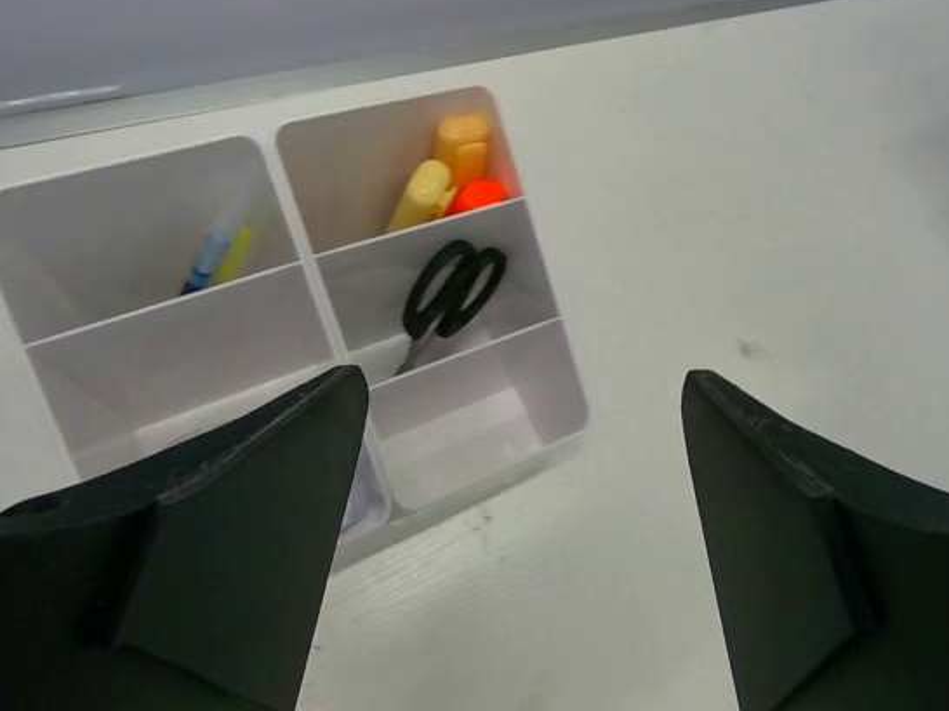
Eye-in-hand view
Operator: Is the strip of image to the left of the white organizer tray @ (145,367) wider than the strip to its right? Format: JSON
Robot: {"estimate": "no"}
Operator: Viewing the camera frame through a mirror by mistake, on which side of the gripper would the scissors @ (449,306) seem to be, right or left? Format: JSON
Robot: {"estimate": "right"}
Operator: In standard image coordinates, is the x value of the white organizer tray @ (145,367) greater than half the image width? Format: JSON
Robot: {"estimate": "no"}
